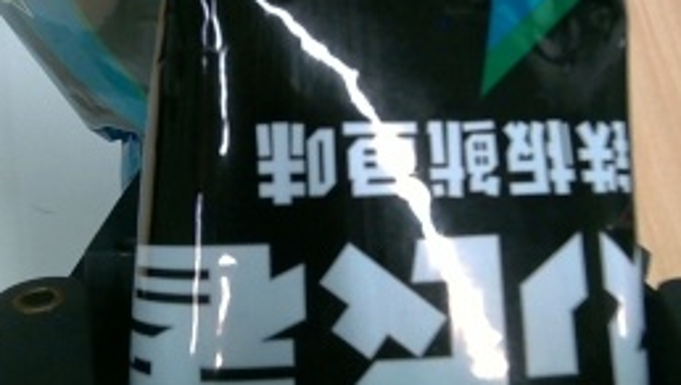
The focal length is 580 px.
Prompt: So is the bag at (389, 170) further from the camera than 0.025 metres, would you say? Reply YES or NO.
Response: YES

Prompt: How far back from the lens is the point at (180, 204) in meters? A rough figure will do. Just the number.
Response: 0.06

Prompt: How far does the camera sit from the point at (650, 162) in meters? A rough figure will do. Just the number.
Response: 0.29

